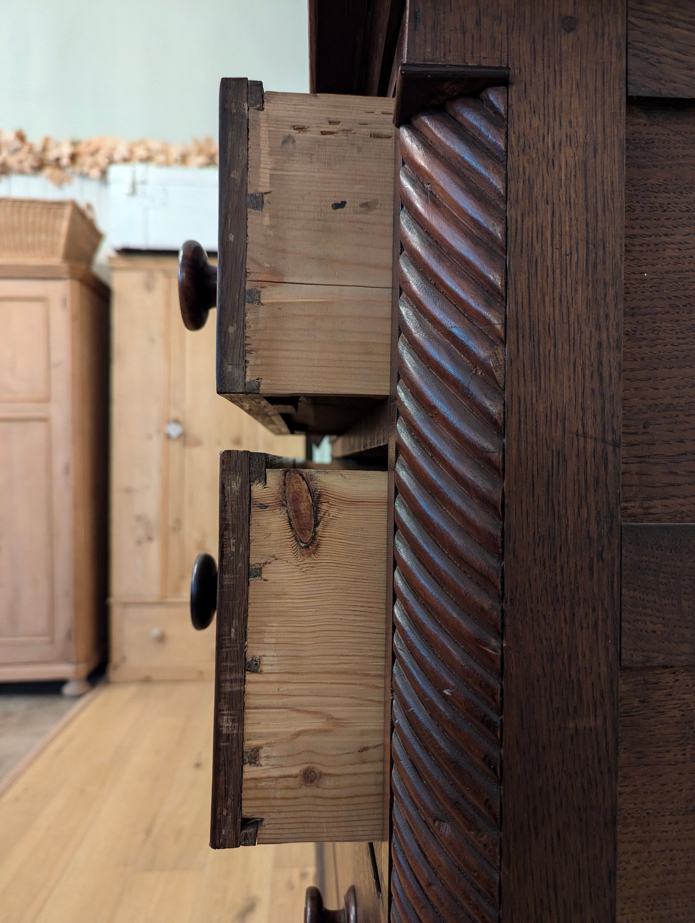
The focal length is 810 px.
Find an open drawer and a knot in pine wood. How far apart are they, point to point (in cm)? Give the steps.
Open drawer: pixel (299, 653), depth ≈ 44.6 cm
Knot in pine wood: pixel (300, 508), depth ≈ 44.5 cm
Gap across the image ≈ 8.0 cm
Depth gap = 44.6 − 44.5 = 0.1 cm
Distance = √(gap across the image² + depth gap²) = √(8.0² + 0.1²) = 8.0 cm
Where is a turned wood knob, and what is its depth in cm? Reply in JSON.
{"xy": [195, 284], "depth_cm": 50.1}
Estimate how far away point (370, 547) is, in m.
0.449
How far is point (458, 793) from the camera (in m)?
0.362
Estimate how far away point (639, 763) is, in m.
0.369
